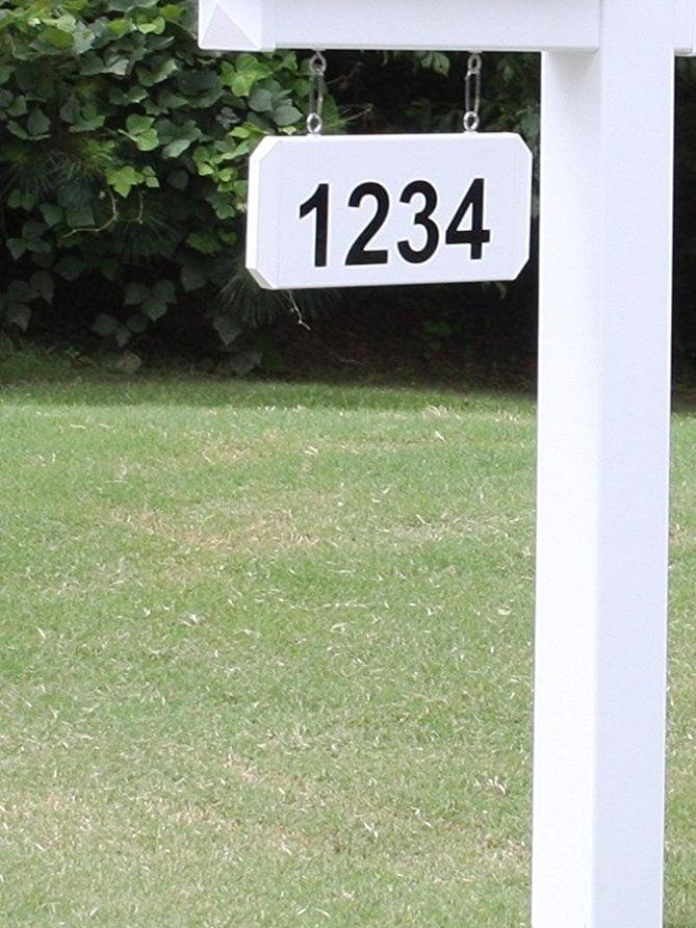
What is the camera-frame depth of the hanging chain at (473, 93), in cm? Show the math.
Opposite edges: (473, 53), (470, 133)
Actual span across the view: about 12.6 cm
Span in the image = sqrt((473 - 470)^2 + (133 - 53)^2) = 80 px
Focal length: about 4380 px
Depth = focal length * actual span / span in the image = 4380 * 12.6 / 80 = 689.9 cm
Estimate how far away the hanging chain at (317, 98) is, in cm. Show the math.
Opposite edges: (318, 51), (314, 135)
Actual span across the view: about 12.5 cm
Span in the image = sqrt((318 - 314)^2 + (135 - 51)^2) = 84 px
Depth = focal length * actual span / span in the image = 4380 * 12.5 / 84 = 651.8 cm
